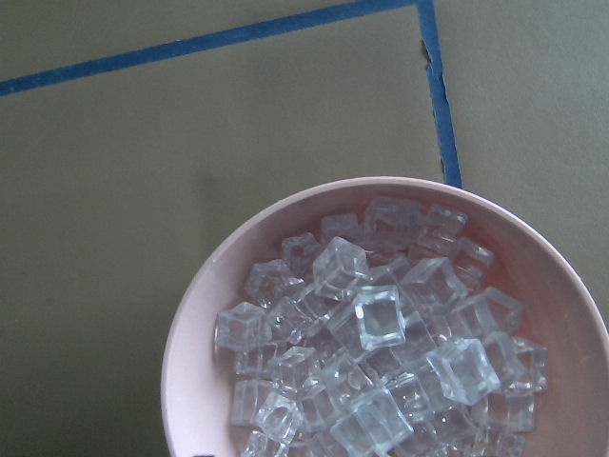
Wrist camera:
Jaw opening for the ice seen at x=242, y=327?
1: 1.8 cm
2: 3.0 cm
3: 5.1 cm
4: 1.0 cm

2

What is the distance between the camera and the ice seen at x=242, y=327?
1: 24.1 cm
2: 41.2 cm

1

